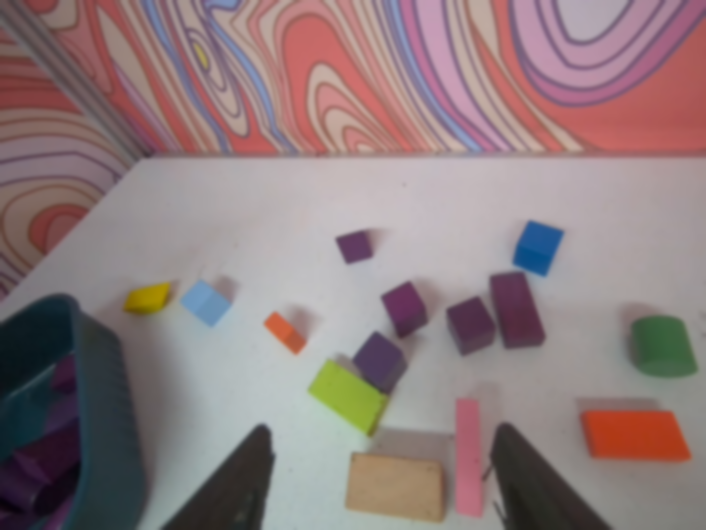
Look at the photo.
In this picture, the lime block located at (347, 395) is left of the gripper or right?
left

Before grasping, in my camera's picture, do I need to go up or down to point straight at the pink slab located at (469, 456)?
down

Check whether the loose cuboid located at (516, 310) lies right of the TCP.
yes

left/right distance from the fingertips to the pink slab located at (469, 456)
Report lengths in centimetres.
5.6 cm right

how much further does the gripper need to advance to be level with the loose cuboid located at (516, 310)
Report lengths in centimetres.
15.1 cm

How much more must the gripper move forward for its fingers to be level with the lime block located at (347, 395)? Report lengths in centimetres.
11.5 cm

